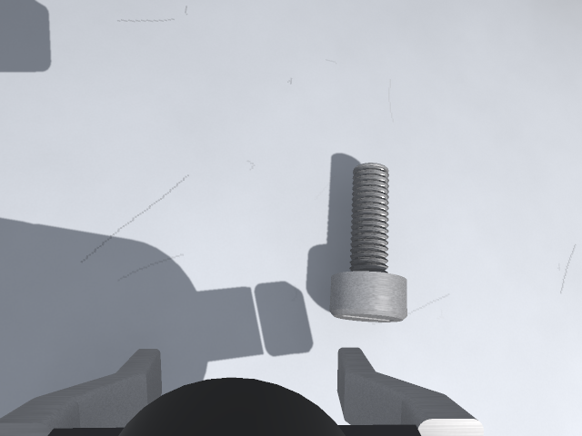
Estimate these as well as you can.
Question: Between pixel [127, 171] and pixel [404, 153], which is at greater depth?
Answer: Pixel [404, 153].

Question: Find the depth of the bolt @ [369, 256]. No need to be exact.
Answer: 177 mm.

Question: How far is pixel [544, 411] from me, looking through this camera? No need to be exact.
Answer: 199 mm.

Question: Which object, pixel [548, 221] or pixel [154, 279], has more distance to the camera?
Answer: Pixel [548, 221].

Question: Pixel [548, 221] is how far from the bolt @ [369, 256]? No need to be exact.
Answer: 116 mm.

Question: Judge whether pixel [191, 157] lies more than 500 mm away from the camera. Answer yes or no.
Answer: No.

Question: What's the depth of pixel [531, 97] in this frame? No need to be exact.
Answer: 253 mm.

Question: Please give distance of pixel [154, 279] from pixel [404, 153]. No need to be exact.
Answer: 132 mm.

